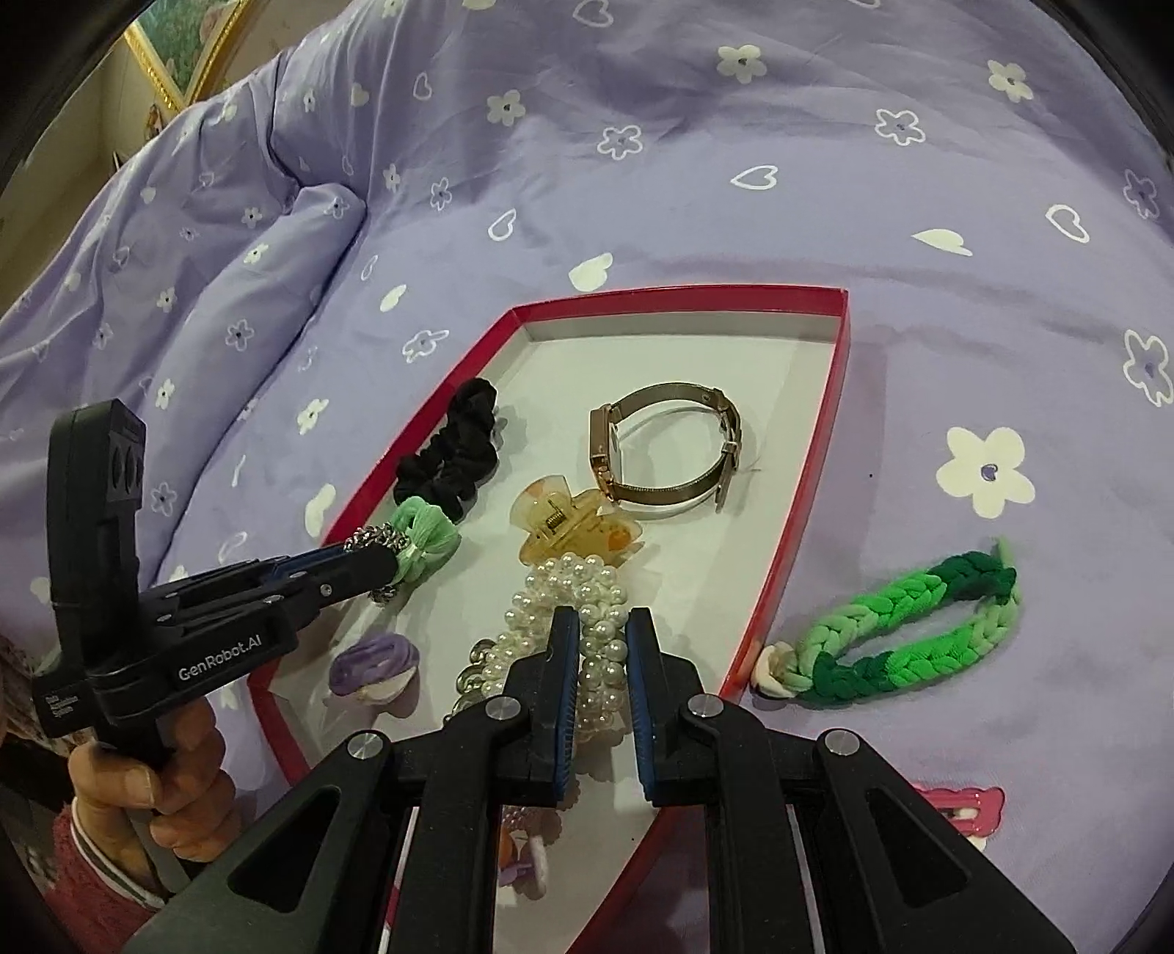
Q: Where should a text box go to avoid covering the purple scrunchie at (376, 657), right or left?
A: right
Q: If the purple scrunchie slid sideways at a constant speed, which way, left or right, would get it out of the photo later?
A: right
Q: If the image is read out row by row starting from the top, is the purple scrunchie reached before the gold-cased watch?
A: no
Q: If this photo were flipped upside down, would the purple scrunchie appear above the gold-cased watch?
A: yes
